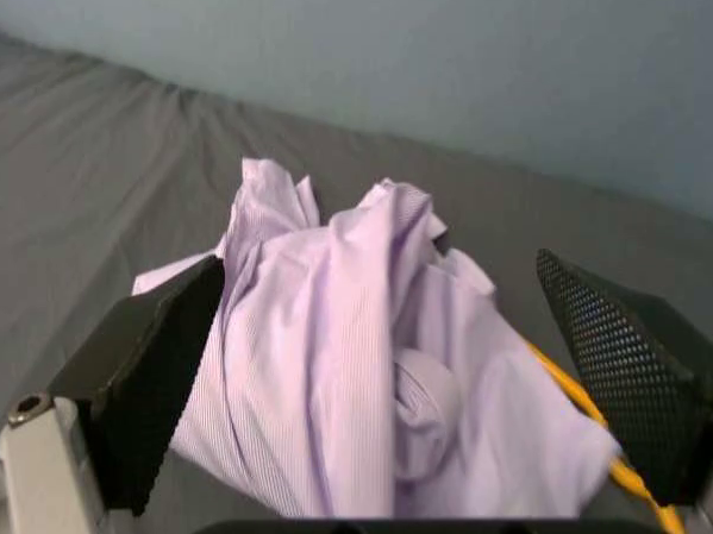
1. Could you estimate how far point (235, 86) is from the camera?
about 62.4 centimetres
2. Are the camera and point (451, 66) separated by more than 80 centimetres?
no
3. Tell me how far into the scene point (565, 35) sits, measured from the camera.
about 39.4 centimetres
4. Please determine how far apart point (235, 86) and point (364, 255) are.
about 45.4 centimetres
